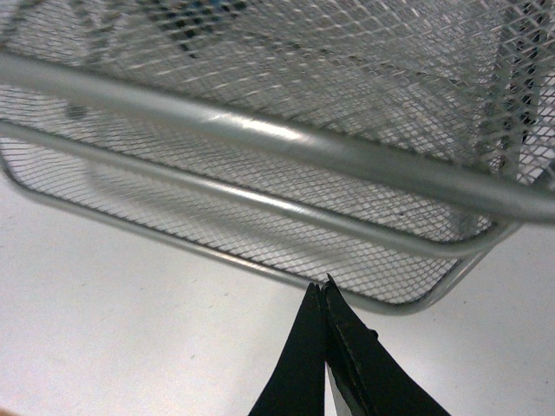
What's the camera depth reading for the spot at pixel (64, 304)? A rough figure will do. Say it as you would aloud.
=> Twenty-one centimetres
What's the camera depth reading for the spot at pixel (238, 376)? A rough figure will do. Say it as you would aloud.
=> Nineteen centimetres
What's the camera depth reading for the spot at pixel (257, 380)? A rough figure will do. Say it as you would aloud.
=> Nineteen centimetres
What's the camera depth reading for the spot at pixel (94, 315)? A rough figure will do. Say it as you would aloud.
=> Twenty-one centimetres
What's the camera depth reading for the spot at pixel (388, 377)? A rough figure will do. Say it as you would aloud.
=> Seven centimetres
What's the camera depth reading for the spot at pixel (113, 336)? A rough figure will do. Say it as you would aloud.
=> Twenty-one centimetres
The spot at pixel (167, 264) is how far from the camera? A rough figure will do. Say it as you would aloud.
=> Twenty-one centimetres
